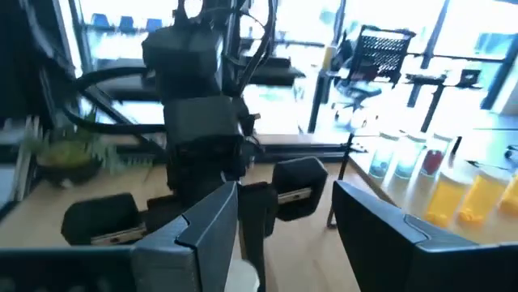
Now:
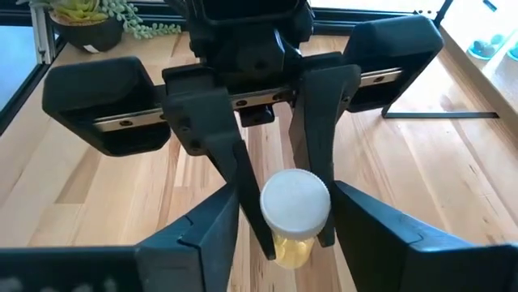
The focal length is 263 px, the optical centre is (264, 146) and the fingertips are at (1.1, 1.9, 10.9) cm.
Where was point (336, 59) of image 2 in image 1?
[263, 186]
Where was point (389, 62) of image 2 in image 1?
[303, 183]
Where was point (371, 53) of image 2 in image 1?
[286, 181]
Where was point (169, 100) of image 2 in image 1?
[150, 220]
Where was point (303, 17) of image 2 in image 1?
[237, 162]
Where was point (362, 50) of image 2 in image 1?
[280, 180]
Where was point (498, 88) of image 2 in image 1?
[392, 199]
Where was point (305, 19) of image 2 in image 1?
[239, 163]
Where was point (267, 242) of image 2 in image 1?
out of view
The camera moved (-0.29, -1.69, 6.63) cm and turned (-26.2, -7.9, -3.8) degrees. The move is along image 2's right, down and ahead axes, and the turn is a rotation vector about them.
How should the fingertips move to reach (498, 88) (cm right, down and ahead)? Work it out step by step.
Same point in image 1: (392, 199)
Lens distortion: small
With the camera's turn undone = (392, 199) rotated by (26.2, 7.9, 3.8) degrees = (442, 86)
Parallax in x = 442 − 498 = -56 px
Pixels from centre = 442 − 264 = 178 px
Depth = (focal length × move right − pixels from centre × move ahead) ÷ parallax = (263 × (-0.29) − 178 × 6.63) ÷ (-56) = (-76.27 − 1180.14) ÷ (-56) = -1256.41 ÷ (-56) = 22.4 cm
Right of the camera ≈ 20.3 cm
Down from the camera ≈ -5.0 cm
From the fingertips = (right, down, depth) − fingertips = (20.3, -5.0, 22.4) − (1.1, 1.9, 10.9) = (19.2, -6.9, 11.5) cm
Between the fingers? no
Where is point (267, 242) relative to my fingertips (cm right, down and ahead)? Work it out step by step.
Same point in image 1: out of view, so can't triangulate
Depth ≈ 12.5 cm
Right of the camera = (x − centre x) × depth ÷ focal length = (267 − 264) × 12.5 ÷ 263 = 0.1 cm
Down from the camera = (y − centre y) × depth ÷ focal length = (242 − 146) × 12.5 ÷ 263 = 4.6 cm
From the fingertips = (right, down, depth) − fingertips = (0.1, 4.6, 12.5) − (1.1, 1.9, 10.9) = (-1.0, 2.7, 1.6) cm
Between the fingers? no
